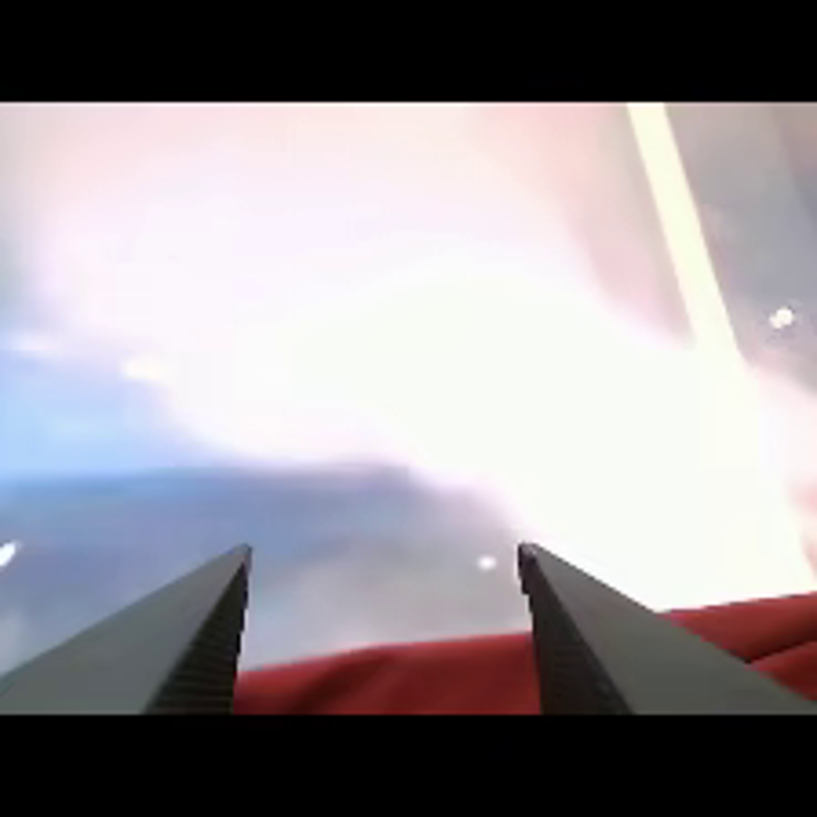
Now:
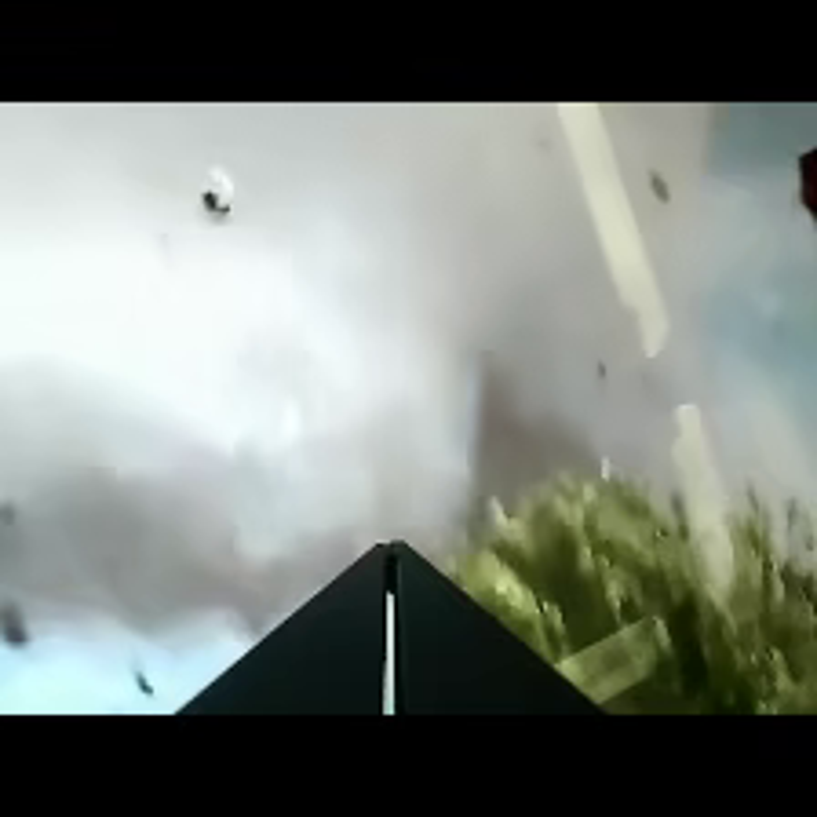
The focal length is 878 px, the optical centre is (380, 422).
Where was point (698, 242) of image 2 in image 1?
out of view
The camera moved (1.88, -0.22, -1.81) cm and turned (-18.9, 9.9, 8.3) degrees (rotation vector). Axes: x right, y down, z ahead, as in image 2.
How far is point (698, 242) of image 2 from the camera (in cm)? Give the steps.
Match in image 1: out of view, so can't triangulate
Depth by eye ≈ 50.5 cm
